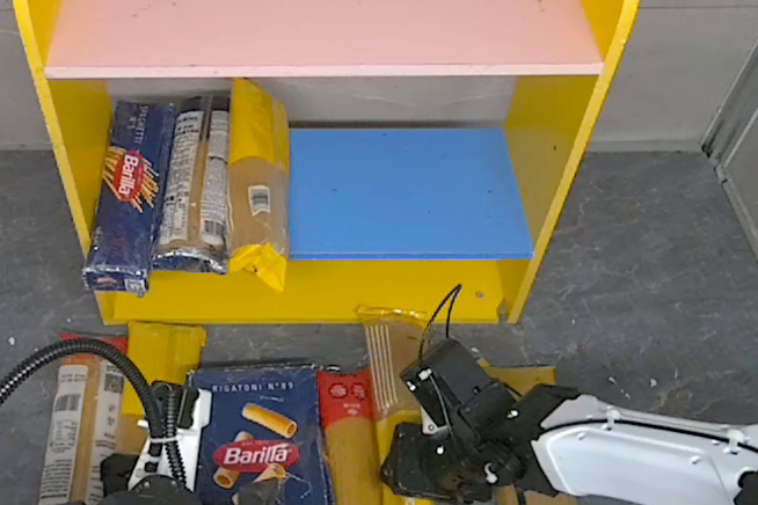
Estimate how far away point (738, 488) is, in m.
0.477
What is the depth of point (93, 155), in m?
0.974
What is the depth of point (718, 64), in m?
1.161
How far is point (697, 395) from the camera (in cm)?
98.3
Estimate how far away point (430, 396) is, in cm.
74.3
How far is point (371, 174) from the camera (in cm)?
100.4
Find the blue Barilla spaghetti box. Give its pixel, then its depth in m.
(125, 222), 0.914 m
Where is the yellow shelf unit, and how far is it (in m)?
(475, 71), 0.738 m
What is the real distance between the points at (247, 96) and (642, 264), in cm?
56.1
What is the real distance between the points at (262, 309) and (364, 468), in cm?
24.4
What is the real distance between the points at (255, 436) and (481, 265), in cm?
38.5
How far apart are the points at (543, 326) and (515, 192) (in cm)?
17.5
